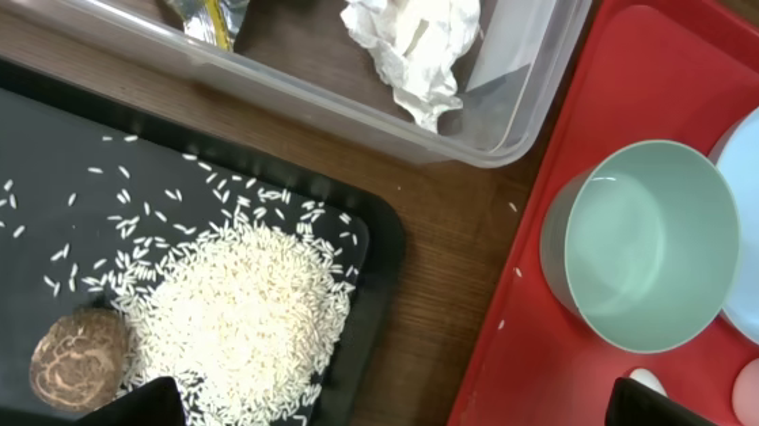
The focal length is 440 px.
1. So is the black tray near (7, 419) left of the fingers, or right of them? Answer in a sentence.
For alignment with the black tray near (7, 419), the direction of travel is left.
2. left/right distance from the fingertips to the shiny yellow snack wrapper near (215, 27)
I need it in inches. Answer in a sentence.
Lining my fingers up with the shiny yellow snack wrapper near (215, 27) takes a sideways move of 3.5 inches to the left.
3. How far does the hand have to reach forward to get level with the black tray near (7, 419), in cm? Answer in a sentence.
The forward distance from the fingertips along the tool axis to the black tray near (7, 419) is 8.2 centimeters.
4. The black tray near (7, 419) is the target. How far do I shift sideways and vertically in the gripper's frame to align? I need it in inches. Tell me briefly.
Go 7.5 inches to the left and 3.9 inches down.
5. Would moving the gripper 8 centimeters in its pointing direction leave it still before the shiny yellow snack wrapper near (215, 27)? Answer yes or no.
Yes.
